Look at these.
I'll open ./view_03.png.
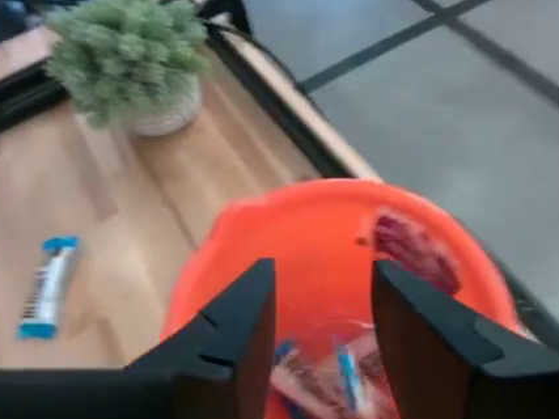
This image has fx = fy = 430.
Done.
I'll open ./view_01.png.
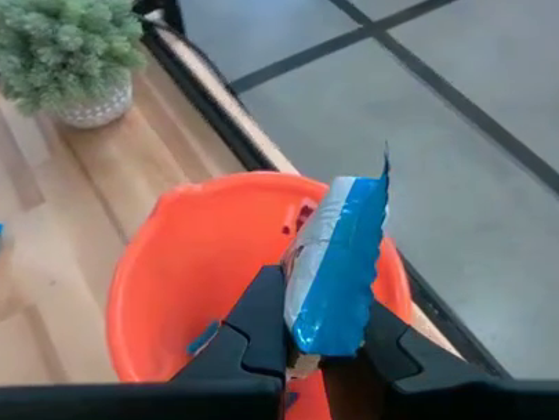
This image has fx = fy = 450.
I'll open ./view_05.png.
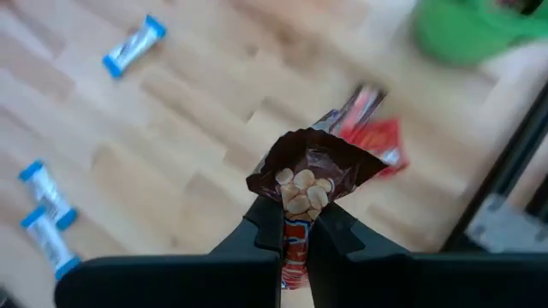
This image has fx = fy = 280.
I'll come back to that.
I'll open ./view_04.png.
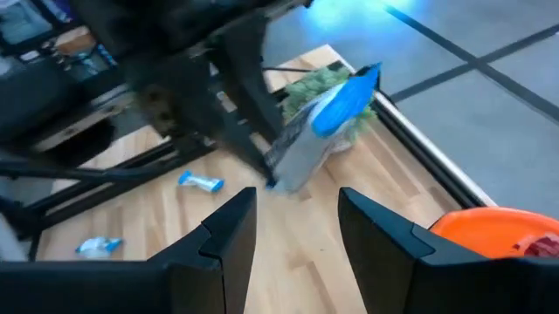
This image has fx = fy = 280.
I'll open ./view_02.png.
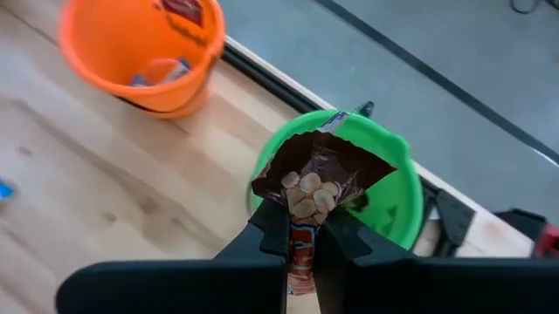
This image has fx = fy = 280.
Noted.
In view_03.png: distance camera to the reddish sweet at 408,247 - 10 inches
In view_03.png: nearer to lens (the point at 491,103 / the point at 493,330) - the point at 493,330
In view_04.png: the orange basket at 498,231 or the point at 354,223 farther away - the orange basket at 498,231
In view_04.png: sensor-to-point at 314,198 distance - 19 inches
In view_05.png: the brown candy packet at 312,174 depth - 3 inches
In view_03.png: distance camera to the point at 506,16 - 67 inches
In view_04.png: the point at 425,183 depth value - 18 inches
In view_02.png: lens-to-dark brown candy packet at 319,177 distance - 4 inches
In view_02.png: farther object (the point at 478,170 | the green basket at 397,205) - the point at 478,170
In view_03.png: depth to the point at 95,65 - 15 inches
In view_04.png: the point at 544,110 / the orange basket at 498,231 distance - 63 inches
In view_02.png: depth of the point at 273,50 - 58 inches
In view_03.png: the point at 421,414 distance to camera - 3 inches
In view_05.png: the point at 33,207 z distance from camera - 15 inches
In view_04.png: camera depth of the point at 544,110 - 55 inches
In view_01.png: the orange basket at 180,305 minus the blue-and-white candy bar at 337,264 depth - 9 inches
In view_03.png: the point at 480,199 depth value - 51 inches
